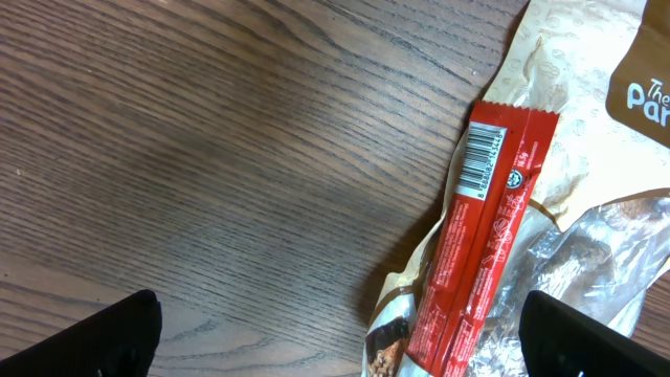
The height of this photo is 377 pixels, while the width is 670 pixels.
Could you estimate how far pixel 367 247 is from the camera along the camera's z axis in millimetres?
173

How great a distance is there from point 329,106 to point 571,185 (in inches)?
4.34

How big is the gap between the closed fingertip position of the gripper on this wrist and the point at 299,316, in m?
0.094

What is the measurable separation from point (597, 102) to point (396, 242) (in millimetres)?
105

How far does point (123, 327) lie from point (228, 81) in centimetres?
10.8

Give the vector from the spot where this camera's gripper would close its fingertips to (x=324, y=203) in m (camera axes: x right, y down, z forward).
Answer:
(-0.005, -0.027, 0.070)

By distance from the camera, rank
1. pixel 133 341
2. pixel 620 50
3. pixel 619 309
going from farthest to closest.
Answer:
pixel 619 309 → pixel 620 50 → pixel 133 341

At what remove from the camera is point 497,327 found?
0.090 m

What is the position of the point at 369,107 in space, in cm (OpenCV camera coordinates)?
(1.5, -3.7, 15.5)

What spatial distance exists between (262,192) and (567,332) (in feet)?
0.420

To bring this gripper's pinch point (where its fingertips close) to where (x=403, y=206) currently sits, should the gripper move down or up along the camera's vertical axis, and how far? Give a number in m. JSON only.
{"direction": "up", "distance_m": 0.025}

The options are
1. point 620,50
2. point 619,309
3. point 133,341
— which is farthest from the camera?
point 619,309

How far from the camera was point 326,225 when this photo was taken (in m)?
0.168

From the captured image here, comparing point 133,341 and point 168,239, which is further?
point 168,239

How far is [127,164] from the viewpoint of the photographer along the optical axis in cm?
15.5

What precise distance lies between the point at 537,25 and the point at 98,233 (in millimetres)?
220

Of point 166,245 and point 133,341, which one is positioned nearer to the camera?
point 133,341

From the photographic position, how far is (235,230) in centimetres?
16.6

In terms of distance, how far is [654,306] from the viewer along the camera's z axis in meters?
0.192

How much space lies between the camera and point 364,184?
0.539 ft

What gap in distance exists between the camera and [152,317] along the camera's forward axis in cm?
8.9

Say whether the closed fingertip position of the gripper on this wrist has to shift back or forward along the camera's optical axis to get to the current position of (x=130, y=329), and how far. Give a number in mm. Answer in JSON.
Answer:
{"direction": "back", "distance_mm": 18}

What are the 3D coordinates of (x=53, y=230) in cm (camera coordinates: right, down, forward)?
(-13.5, 2.0, 16.1)

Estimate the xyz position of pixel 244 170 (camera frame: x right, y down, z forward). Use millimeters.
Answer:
(-43, -9, 159)

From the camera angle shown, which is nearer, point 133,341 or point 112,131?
point 133,341

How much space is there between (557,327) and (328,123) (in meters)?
0.115

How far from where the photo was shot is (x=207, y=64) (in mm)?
146
